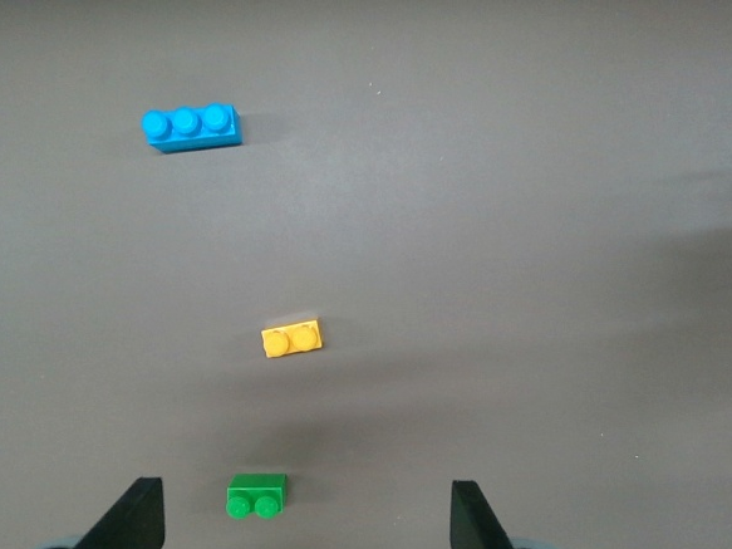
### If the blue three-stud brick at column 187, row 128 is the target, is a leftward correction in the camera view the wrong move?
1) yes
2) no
2) no

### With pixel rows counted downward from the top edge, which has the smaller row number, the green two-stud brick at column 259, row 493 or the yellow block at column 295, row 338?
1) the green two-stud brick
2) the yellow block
2) the yellow block

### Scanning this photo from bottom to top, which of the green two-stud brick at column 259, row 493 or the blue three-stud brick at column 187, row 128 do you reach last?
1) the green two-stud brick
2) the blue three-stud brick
2) the blue three-stud brick

